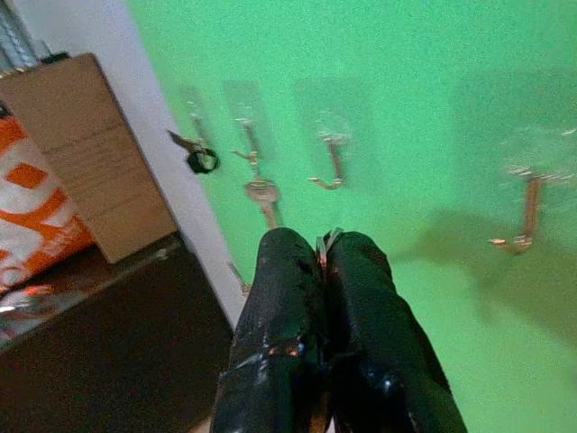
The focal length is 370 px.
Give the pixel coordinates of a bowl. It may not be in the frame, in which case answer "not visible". not visible
